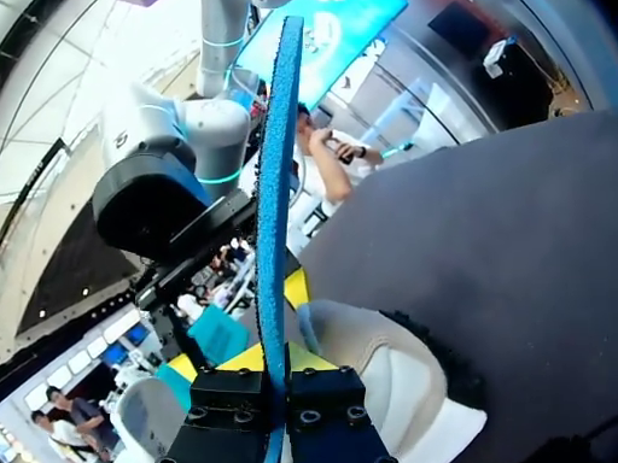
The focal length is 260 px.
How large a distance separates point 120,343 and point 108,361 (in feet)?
1.941

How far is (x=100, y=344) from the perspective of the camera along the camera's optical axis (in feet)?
13.594

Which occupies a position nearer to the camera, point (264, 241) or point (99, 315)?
point (264, 241)

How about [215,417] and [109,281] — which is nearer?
[215,417]

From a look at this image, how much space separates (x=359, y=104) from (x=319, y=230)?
356.1 centimetres

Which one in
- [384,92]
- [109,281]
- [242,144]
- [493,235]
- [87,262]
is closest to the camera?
[493,235]

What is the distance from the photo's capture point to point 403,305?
248 millimetres

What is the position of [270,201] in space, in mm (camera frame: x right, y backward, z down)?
(-11, -71, -8)

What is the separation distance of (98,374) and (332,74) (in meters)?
6.827

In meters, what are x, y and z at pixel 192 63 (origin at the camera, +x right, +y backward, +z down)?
(-2.402, -4.296, -3.777)

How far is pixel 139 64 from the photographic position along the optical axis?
343.5 centimetres

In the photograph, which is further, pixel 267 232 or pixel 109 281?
pixel 109 281

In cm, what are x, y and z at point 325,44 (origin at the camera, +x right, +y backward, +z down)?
(13.7, -125.0, -114.2)

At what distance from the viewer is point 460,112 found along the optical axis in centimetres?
146.8

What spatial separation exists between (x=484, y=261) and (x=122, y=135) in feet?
1.177

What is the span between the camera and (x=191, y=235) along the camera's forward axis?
0.177 metres

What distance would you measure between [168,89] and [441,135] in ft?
17.482

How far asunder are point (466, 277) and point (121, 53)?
6036 mm

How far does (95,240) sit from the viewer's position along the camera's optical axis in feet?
15.487

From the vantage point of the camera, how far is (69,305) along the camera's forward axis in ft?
14.310

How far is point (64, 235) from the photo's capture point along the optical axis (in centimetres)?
378.1

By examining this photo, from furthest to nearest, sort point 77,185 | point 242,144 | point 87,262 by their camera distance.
1. point 87,262
2. point 77,185
3. point 242,144

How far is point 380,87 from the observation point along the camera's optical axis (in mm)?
3247
